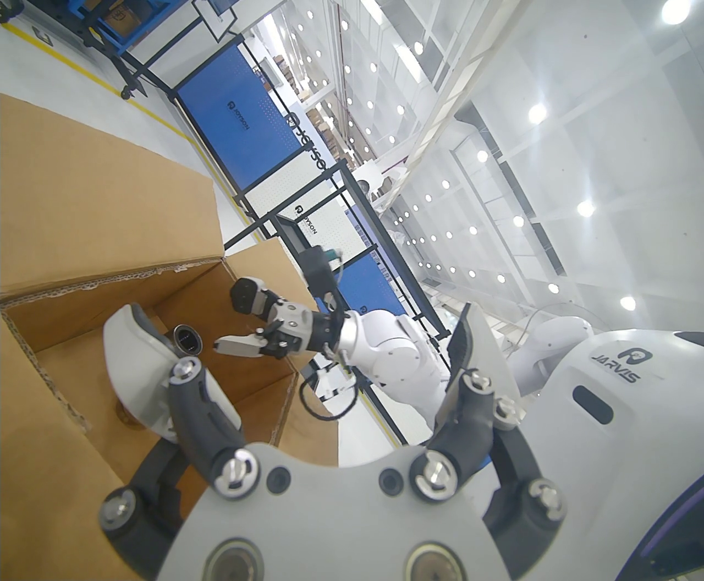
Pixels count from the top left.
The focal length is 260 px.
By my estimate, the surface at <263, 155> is 2.96m from the camera.
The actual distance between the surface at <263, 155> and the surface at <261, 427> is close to 3.24m.
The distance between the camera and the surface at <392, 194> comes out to 6.60m.
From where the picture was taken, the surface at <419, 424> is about 3.33m away.
